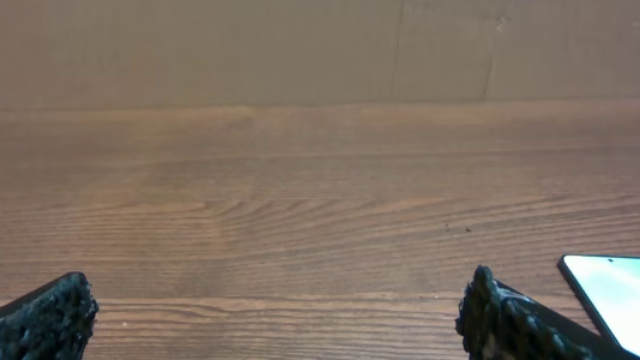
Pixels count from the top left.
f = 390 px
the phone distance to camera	29.4 cm
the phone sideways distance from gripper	25.4 cm right
